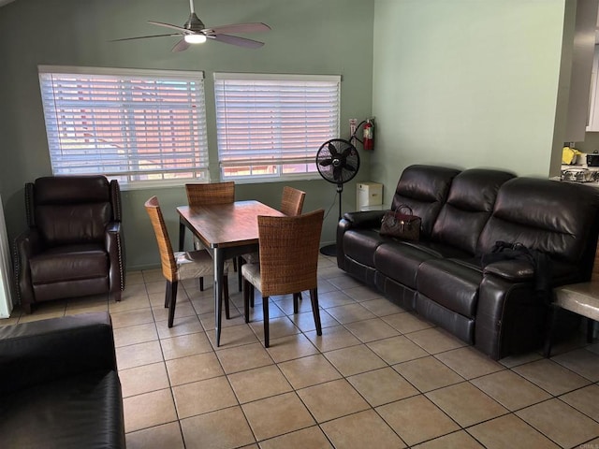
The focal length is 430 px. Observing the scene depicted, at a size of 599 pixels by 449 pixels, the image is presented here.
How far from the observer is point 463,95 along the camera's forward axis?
3.93m

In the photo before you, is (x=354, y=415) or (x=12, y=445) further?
(x=354, y=415)

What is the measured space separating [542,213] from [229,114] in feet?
10.5

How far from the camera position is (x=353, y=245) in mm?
3910

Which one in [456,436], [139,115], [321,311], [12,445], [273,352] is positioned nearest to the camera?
[12,445]

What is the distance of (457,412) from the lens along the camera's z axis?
2.24 meters

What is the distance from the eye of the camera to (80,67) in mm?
4082

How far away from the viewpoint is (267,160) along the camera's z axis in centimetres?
496

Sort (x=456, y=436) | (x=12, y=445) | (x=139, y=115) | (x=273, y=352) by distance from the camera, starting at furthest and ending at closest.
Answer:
(x=139, y=115)
(x=273, y=352)
(x=456, y=436)
(x=12, y=445)

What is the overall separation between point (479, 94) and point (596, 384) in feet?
7.97

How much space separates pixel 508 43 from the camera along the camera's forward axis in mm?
3430

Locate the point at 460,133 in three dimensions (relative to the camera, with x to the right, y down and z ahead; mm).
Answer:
(1500, -848, 4012)

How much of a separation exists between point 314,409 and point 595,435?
135 centimetres

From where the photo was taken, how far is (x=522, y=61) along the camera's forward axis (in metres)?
3.33

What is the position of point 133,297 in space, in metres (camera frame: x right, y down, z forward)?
(-1.47, 0.65, 3.83)

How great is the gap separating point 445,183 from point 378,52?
6.87 ft

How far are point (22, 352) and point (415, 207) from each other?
3.28 metres

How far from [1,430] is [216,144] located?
141 inches

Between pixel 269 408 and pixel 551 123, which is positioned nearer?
pixel 269 408

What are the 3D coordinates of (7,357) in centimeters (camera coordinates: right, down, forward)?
(-116, 53, 171)

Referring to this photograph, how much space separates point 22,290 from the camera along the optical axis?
3.43 m

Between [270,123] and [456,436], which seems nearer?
[456,436]

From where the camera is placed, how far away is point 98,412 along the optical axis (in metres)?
1.57
